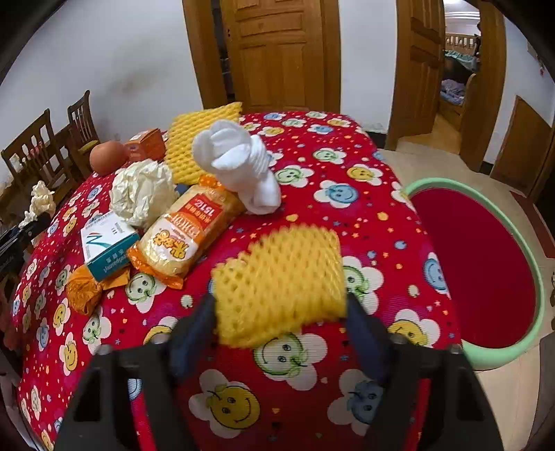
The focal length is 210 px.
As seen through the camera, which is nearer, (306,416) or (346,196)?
(306,416)

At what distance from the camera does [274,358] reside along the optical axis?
10.2 cm

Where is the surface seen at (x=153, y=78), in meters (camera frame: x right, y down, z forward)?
(-0.968, -1.269, 1.079)

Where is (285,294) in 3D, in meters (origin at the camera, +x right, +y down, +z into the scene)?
(0.004, 0.027, 0.109)

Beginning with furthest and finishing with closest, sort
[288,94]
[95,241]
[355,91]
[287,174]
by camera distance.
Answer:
[288,94] → [355,91] → [287,174] → [95,241]

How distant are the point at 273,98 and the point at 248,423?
1.852m

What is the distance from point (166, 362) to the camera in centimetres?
6.1

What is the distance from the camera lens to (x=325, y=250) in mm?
125

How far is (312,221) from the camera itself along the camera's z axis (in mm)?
162

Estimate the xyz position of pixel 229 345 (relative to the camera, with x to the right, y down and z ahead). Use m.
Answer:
(-0.027, 0.057, 0.105)

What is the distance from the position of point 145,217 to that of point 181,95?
5.512 feet

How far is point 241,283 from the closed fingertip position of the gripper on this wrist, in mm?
28

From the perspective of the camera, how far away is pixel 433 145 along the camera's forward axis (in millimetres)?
1413

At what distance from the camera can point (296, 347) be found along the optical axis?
10.6 cm

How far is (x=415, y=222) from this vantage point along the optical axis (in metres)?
0.154

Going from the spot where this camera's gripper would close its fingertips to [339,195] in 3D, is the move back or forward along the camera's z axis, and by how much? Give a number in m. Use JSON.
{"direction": "forward", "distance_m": 0.052}

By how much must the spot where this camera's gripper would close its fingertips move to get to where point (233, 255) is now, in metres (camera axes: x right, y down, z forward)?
(-0.032, -0.026, 0.016)

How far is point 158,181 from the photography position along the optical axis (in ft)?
0.427

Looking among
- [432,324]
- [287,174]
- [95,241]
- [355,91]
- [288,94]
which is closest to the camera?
[432,324]

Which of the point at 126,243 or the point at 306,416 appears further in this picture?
the point at 126,243

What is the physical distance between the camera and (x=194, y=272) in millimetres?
141

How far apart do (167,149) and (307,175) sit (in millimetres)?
148

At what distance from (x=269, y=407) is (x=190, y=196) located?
151mm

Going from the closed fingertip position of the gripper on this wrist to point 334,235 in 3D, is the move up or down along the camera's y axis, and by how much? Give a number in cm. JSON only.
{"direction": "up", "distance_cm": 4.0}

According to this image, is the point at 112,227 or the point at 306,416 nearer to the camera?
the point at 306,416

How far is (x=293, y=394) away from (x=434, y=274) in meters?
0.123

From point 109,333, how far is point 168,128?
6.227 ft
